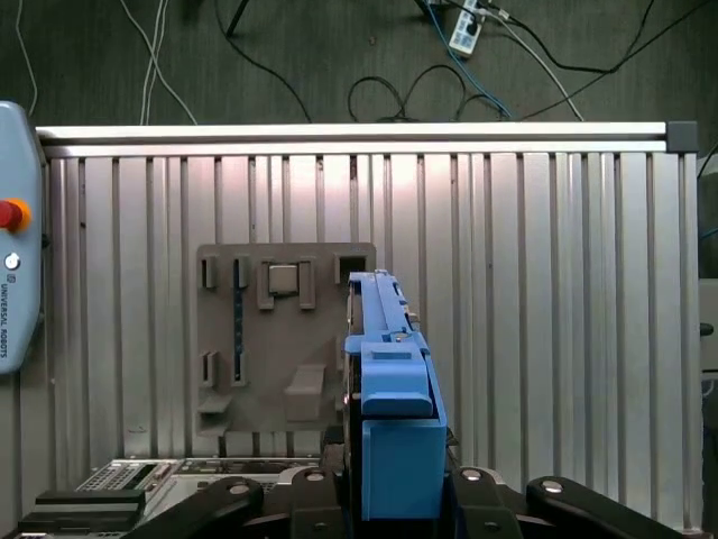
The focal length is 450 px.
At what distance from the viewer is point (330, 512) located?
0.312 ft

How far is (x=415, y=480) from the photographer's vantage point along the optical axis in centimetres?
10.9

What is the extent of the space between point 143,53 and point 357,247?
1.255 m

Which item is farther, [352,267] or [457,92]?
[457,92]

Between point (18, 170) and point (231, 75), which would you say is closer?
point (18, 170)

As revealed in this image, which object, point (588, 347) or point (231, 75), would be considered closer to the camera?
point (588, 347)

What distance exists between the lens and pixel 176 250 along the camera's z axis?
1.715 ft

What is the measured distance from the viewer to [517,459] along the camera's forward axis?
0.531m

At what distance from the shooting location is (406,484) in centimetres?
10.9

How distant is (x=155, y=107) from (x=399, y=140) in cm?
112.3

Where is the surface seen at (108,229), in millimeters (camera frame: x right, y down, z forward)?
(-293, -53, 521)

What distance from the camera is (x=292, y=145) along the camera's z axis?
52.7 centimetres

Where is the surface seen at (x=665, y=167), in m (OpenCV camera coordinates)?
(0.378, -0.130, 0.538)

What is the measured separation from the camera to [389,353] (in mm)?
119

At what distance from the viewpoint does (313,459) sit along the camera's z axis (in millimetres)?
513

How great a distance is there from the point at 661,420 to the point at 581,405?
101mm

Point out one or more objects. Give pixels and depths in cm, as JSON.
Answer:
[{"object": "table", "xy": [560, 281], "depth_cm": 53.4}, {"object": "disk", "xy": [387, 404], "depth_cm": 10.7}, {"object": "grey fixture", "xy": [269, 337], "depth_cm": 51.7}]

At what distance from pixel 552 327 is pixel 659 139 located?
0.866 ft
